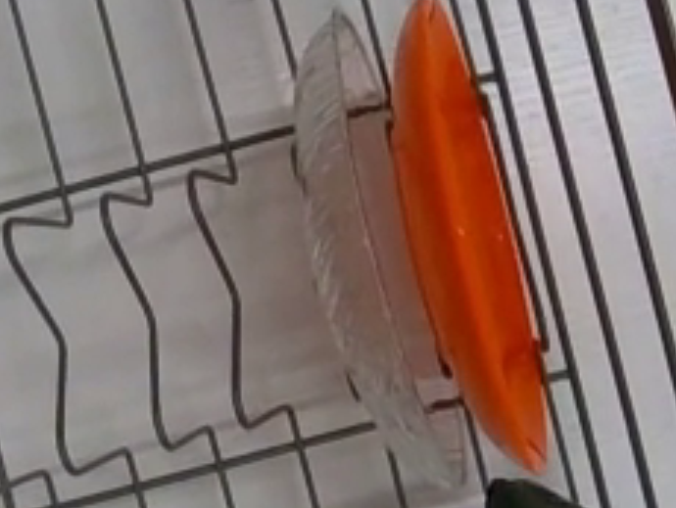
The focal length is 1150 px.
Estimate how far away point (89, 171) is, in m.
0.430
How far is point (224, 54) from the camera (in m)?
0.429
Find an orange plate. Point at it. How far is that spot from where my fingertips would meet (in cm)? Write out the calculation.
Where the fingertips would meet: pixel (133, 506), depth: about 14.9 cm
Orange plate: pixel (454, 204), depth: about 29.6 cm
Forward = object depth - fingertip depth = 29.6 - 14.9 = 14.7 cm
Right of the fingertips: about 7.6 cm
Down from the fingertips: about -6.2 cm
Total distance = sqrt(forward^2 + right^2 + down^2) = sqrt(14.7^2 + 7.6^2 + (-6.2)^2) = 17.7 cm
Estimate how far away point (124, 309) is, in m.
0.430
